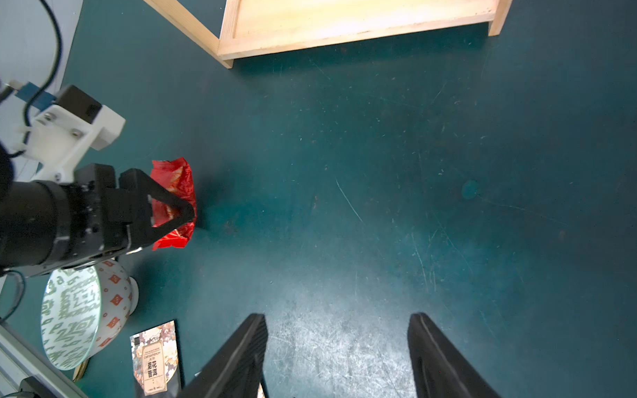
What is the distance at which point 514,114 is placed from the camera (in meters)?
0.18

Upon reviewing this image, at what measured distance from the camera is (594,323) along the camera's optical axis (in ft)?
0.48

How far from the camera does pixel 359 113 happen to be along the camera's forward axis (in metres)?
0.24

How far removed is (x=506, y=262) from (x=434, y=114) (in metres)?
0.13

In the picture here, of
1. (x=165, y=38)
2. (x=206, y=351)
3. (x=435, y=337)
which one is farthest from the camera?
(x=165, y=38)

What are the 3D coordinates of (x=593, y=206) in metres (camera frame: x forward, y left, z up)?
(0.155, -0.196, -0.005)

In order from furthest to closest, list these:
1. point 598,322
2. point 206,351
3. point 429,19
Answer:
point 206,351 > point 429,19 > point 598,322

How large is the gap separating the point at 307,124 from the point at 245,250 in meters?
0.15

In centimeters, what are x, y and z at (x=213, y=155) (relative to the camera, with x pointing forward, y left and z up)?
(30.9, 13.4, 5.2)

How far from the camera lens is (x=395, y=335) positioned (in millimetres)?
194

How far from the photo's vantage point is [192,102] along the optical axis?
0.34 metres

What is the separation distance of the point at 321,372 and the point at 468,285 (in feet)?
0.48

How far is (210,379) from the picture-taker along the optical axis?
73mm

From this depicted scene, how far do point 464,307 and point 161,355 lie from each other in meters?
0.33

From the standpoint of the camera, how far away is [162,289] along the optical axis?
0.31 metres

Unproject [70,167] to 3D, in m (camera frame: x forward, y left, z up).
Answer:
(0.181, 0.180, 0.021)

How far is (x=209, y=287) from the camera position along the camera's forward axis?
280mm

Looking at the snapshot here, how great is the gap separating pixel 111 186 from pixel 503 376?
1.067 ft

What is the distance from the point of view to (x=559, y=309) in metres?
0.15

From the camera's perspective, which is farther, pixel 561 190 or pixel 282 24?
pixel 282 24

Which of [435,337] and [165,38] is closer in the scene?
[435,337]

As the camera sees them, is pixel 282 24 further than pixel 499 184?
Yes

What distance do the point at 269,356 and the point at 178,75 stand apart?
1.247 feet
